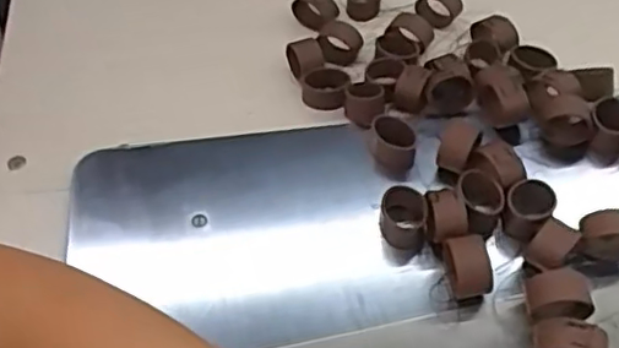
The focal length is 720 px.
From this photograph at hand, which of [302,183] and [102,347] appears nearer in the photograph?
[102,347]

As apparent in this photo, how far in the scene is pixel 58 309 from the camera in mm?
293

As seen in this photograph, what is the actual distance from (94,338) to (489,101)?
30.3cm

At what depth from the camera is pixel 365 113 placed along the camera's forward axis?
47.4 centimetres

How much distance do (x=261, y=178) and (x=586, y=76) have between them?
0.743 feet

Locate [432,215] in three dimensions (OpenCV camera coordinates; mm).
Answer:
(67, 22, 399)

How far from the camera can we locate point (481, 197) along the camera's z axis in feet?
1.39

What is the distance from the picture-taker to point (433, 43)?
0.53 m

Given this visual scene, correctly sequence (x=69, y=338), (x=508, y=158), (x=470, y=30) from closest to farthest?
(x=69, y=338)
(x=508, y=158)
(x=470, y=30)

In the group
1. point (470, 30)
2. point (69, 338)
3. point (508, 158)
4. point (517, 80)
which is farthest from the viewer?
point (470, 30)

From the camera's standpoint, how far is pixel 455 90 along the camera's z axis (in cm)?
47.6

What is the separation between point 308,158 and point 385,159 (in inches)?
1.92

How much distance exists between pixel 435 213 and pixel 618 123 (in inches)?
5.33

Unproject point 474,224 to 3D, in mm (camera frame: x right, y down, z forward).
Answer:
(92, 28, 407)

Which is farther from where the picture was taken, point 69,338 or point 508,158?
point 508,158

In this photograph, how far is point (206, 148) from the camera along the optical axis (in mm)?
460

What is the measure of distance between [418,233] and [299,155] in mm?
101

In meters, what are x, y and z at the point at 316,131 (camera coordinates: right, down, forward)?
(0.005, -0.028, 0.471)

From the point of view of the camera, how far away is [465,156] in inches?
17.12

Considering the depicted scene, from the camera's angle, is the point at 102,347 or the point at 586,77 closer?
the point at 102,347

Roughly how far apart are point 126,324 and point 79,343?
20 mm

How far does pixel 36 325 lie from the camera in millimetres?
289

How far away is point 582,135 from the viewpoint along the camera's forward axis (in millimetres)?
452
